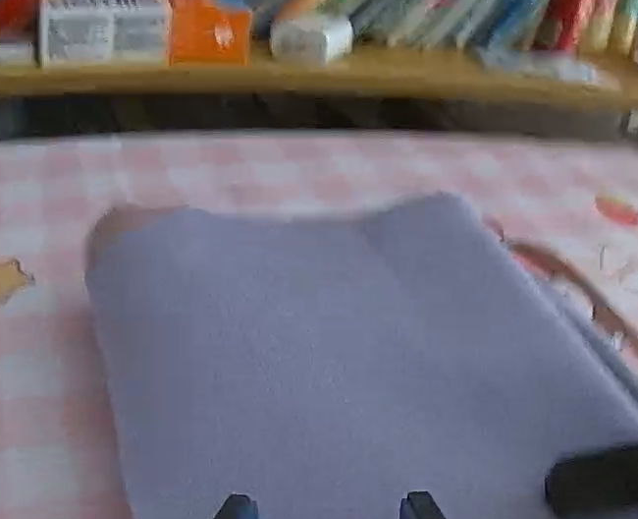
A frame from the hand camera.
The spot at pixel (16, 288) — depth in centimetres? Reply in plain English.

32.2 centimeters.

How far is the spot at pixel (434, 401) to the spot at pixel (70, 4) in centimetres? Reply in plain English.

Roughly 37.5 centimeters.

Is the distance from the camera to the spot at pixel (434, 401) smaller than the distance from the camera to the spot at pixel (30, 388)? (Y/N)

Y.

Can you see whether the spot at pixel (70, 4) or the spot at pixel (430, 6) is farther from the camera? Reply in plain English.

The spot at pixel (430, 6) is further away.

